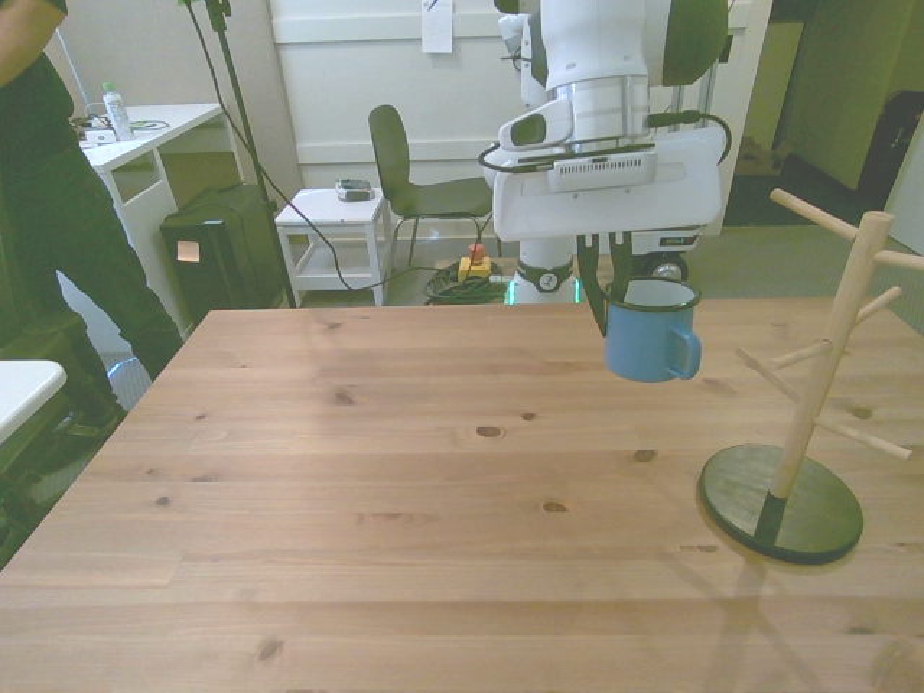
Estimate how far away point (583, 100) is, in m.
0.46
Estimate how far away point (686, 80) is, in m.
0.54
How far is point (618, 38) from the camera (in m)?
0.45
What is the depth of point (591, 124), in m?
0.46
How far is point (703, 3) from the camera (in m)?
0.49
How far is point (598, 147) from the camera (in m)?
0.48
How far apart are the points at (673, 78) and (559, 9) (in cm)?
15.6
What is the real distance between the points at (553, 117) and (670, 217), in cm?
13.3
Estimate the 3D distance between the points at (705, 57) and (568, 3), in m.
0.16
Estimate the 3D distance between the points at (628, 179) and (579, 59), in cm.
10.6
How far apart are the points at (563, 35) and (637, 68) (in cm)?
6.5
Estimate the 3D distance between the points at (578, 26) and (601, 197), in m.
0.14
